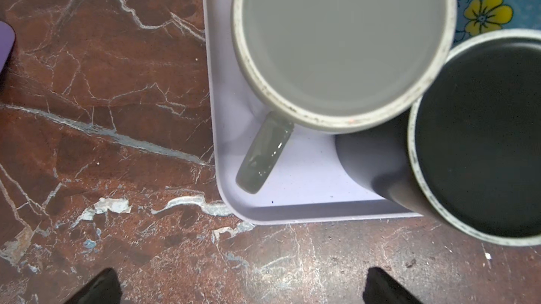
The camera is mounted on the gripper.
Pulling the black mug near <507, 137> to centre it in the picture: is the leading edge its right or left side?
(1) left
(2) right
(1) left
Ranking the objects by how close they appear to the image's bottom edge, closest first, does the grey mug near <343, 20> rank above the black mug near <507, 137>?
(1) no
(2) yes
(1) no
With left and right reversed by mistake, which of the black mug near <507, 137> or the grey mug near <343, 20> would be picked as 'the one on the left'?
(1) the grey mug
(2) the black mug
(2) the black mug
